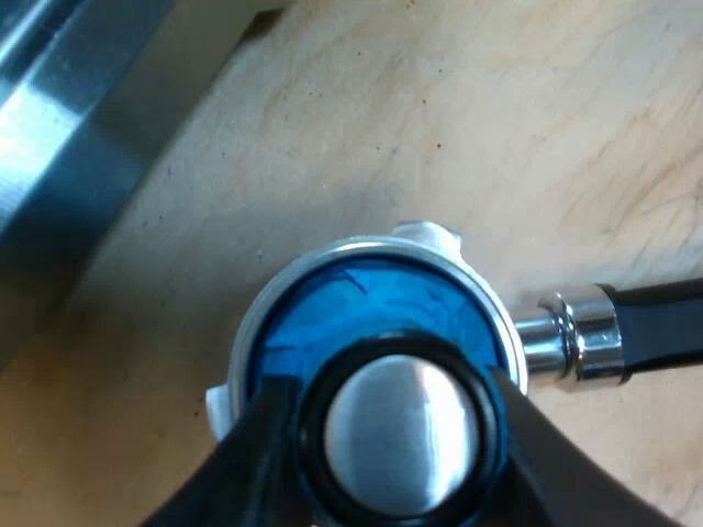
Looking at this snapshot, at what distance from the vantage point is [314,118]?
15.6 centimetres

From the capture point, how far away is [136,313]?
14.8 cm

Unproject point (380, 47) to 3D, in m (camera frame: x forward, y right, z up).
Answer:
(0.159, 0.005, 0.055)

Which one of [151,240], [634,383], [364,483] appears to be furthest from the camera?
[634,383]

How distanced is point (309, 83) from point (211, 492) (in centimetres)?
10.4

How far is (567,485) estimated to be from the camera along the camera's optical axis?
8.0cm

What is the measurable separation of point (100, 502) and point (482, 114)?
0.12 metres

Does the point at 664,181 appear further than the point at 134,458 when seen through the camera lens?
Yes

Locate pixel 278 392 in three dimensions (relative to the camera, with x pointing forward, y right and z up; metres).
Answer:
(0.108, -0.013, -0.018)

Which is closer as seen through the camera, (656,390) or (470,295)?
(470,295)

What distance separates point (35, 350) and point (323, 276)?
6.6 centimetres

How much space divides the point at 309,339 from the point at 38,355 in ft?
0.20

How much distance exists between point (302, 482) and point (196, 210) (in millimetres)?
81

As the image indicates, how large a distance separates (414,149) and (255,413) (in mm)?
84

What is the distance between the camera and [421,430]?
3.28 inches

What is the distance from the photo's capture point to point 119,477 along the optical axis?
0.15m

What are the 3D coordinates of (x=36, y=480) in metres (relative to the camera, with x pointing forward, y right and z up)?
(0.143, -0.069, -0.043)

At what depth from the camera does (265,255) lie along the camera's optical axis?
153 millimetres

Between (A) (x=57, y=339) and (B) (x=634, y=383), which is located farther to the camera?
(B) (x=634, y=383)

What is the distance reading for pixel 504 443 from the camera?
0.09 metres

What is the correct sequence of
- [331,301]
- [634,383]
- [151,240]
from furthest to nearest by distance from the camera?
1. [634,383]
2. [151,240]
3. [331,301]

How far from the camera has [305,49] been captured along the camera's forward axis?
6.14 inches

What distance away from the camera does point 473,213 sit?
0.533ft
